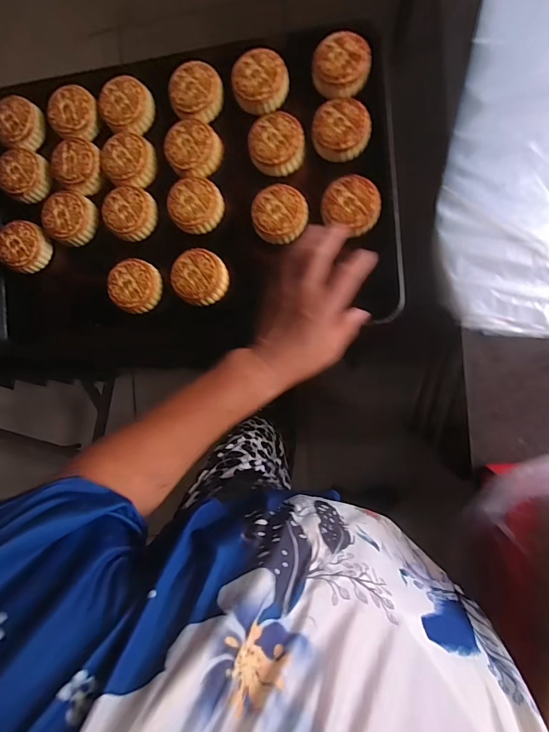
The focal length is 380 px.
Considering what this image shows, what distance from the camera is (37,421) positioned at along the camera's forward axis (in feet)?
4.567

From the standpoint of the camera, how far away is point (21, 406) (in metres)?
1.371

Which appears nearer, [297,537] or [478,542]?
[297,537]

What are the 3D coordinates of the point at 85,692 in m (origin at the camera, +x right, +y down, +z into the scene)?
(-0.077, 0.133, 0.156)

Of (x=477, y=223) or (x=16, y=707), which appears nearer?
(x=16, y=707)

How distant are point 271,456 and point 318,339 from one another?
43.0 centimetres

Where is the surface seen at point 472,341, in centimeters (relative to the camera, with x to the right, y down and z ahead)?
(28.1, -3.4, 54.3)

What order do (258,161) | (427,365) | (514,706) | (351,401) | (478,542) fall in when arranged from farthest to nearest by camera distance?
1. (351,401)
2. (427,365)
3. (258,161)
4. (478,542)
5. (514,706)

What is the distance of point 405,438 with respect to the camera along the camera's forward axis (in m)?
1.139

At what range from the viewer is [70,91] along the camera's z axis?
1.809 feet

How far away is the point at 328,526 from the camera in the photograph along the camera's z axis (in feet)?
1.052

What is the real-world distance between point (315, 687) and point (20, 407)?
4.938 ft

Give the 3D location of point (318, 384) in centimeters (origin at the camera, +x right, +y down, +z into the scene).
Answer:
(15.2, 6.3, 132.9)

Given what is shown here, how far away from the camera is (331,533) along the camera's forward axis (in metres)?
0.308

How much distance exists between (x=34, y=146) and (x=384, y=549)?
0.719 m

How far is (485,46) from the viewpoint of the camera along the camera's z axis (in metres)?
0.547

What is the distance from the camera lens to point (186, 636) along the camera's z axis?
0.186 m

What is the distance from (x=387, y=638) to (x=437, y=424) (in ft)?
2.229

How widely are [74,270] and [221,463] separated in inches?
16.12

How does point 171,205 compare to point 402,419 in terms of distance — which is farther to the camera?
point 402,419

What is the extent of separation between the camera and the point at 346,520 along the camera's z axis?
352 millimetres

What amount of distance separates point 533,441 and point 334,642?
0.461 m

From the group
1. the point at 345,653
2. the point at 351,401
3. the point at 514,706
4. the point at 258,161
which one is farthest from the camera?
the point at 351,401
